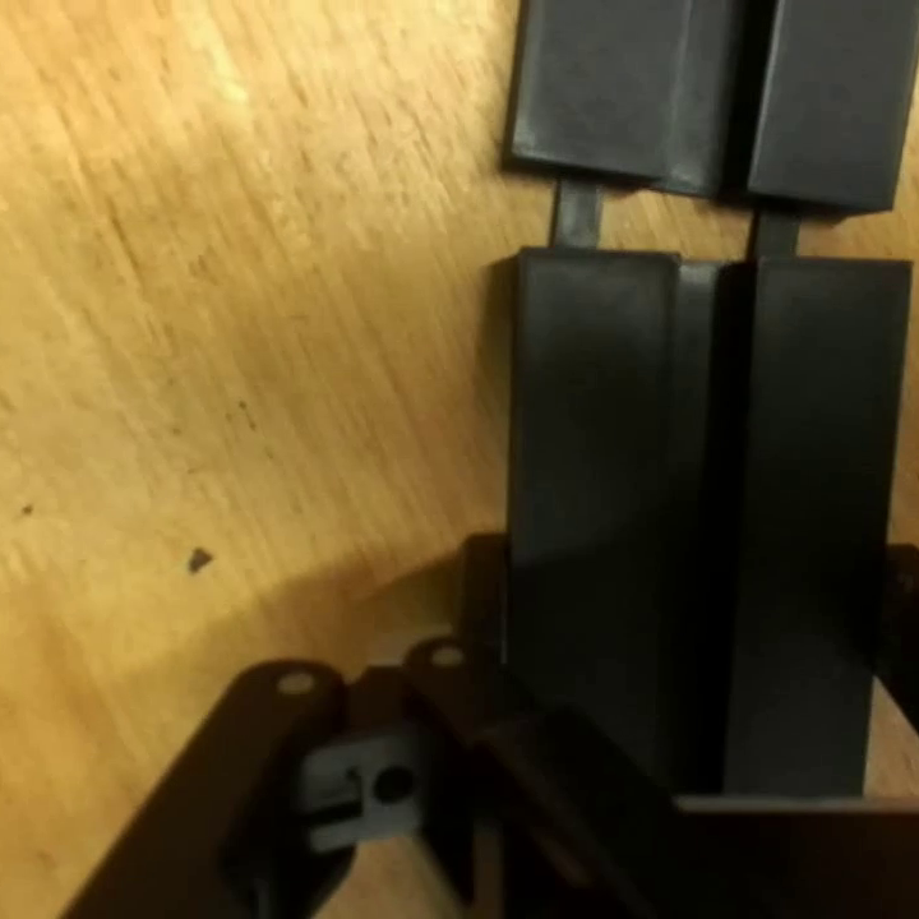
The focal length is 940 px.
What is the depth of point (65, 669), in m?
0.158
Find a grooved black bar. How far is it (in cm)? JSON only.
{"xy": [829, 310], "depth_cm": 14.6}
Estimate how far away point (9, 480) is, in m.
0.151
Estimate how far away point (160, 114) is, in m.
0.146
